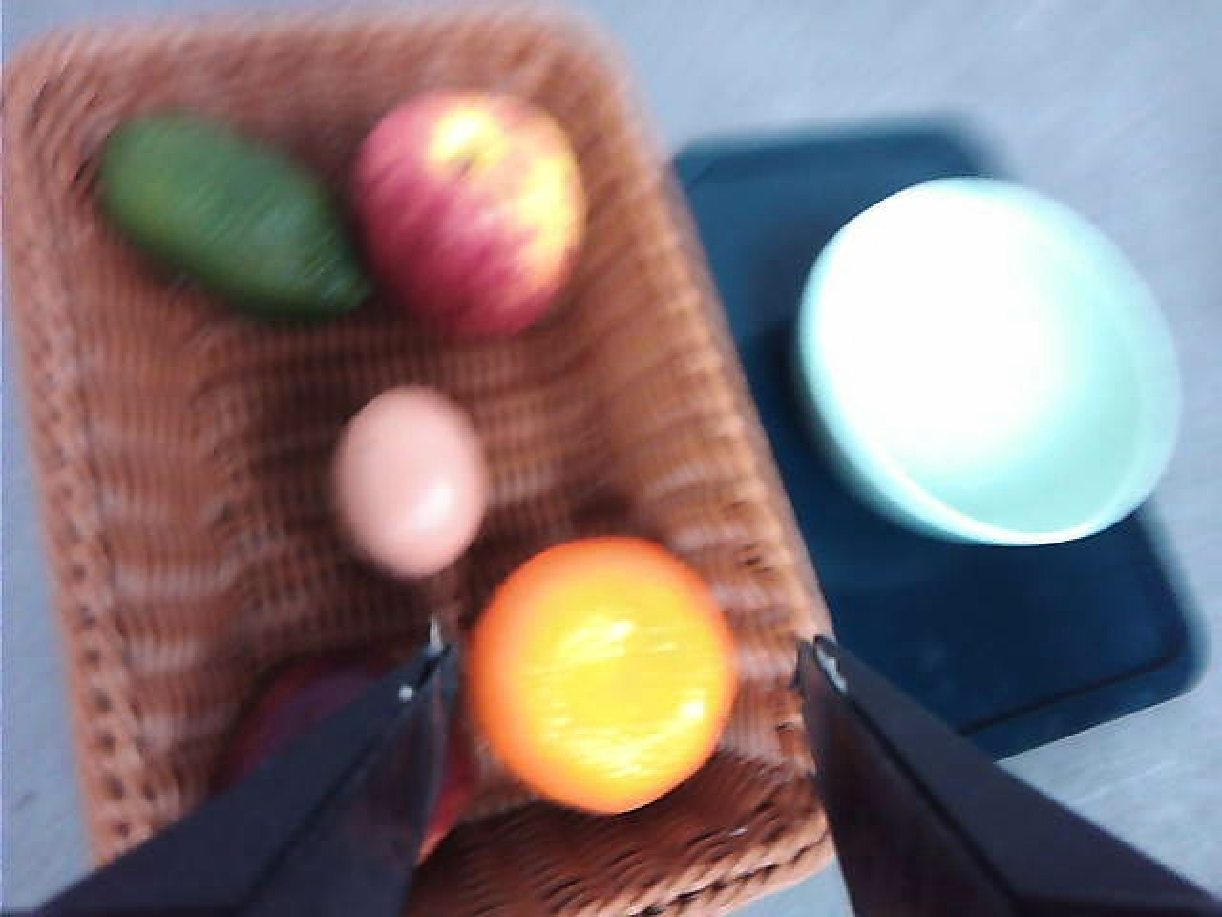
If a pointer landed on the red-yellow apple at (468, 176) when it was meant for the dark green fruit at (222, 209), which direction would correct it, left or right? left
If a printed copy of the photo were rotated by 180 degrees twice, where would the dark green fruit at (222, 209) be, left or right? left
